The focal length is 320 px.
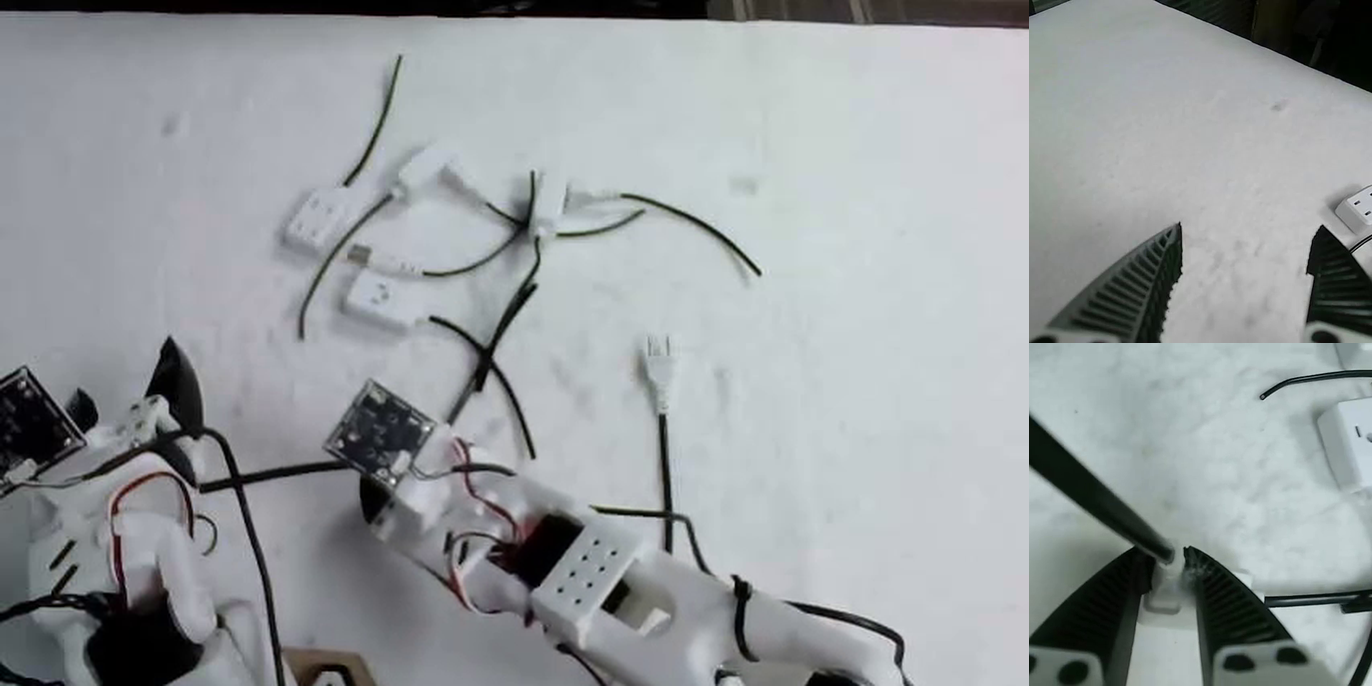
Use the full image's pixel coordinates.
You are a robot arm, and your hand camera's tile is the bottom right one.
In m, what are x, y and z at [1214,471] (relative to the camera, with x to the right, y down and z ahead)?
(0.008, -0.023, 0.175)

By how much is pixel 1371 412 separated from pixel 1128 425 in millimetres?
134

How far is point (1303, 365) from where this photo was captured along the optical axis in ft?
0.651

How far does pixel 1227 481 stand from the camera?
0.574ft

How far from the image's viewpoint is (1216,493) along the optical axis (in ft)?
0.564

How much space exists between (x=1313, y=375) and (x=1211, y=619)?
16.3 cm

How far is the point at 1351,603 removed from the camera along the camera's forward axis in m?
0.161

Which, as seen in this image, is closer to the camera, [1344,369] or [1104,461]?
[1104,461]

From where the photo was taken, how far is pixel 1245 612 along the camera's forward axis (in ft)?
0.322

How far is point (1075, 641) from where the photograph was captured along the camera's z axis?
82 mm

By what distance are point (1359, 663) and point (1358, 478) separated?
9.3cm

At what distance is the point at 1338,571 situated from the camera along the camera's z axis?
169 millimetres

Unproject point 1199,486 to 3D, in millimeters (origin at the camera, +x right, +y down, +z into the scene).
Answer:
(-1, -15, 172)

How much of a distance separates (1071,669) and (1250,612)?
0.052m

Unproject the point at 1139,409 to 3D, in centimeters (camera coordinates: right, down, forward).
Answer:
(-3.4, -5.8, 17.8)

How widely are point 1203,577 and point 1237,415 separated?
4.21 inches

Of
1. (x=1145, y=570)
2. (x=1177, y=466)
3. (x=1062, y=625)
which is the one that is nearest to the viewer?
(x=1062, y=625)

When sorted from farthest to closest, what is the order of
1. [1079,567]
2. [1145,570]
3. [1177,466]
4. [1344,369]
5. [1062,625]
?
[1344,369]
[1177,466]
[1079,567]
[1145,570]
[1062,625]

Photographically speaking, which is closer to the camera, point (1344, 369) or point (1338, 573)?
point (1338, 573)

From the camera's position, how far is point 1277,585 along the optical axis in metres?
0.163

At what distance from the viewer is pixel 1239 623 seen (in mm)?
94

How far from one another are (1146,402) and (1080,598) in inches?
4.75

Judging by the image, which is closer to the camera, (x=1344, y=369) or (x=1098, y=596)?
(x=1098, y=596)
